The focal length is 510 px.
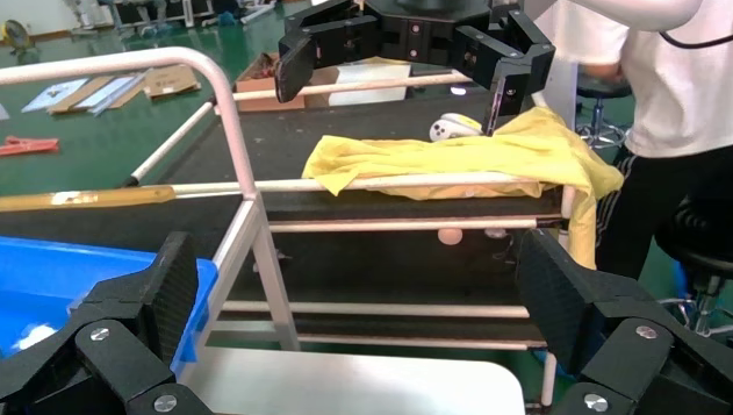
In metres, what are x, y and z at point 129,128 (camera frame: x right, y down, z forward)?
(-2.109, -0.703, 4.344)

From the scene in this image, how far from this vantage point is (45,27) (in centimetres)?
641.5

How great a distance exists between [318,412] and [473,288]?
0.907 meters

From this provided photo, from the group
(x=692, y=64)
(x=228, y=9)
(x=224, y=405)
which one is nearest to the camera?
(x=224, y=405)

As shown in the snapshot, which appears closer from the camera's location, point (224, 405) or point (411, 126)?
point (224, 405)

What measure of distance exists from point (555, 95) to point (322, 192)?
1.205 meters

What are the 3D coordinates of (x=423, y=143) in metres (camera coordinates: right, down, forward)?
(0.139, -0.160, 1.295)

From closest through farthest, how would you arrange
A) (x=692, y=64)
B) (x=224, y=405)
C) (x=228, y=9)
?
(x=224, y=405) → (x=692, y=64) → (x=228, y=9)

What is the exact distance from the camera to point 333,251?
1661 mm

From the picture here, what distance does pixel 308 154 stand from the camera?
4.774 feet

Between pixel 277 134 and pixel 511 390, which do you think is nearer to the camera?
pixel 511 390

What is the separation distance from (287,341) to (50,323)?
0.492 m

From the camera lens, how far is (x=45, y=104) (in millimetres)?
4960

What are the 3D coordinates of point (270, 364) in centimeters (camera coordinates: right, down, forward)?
(-15.1, 24.4, 77.0)

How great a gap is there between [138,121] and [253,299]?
12.167 feet

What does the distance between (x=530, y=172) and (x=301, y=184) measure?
1.652ft

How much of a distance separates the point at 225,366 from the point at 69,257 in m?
0.310

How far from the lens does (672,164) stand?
115.4cm

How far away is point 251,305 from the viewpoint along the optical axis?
1.408 m

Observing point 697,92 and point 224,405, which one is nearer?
point 224,405

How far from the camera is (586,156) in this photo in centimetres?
114.7

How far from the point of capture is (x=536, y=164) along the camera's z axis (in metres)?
1.111

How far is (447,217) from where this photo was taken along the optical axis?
41.96 inches
